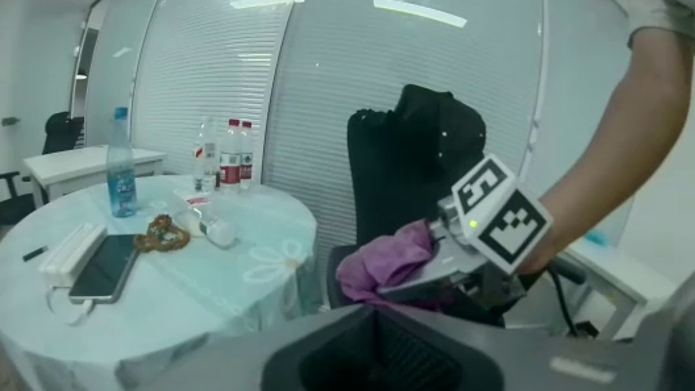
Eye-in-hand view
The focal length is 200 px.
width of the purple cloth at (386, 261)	5.8 cm
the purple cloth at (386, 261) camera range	21.4 cm
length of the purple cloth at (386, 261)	12.5 cm
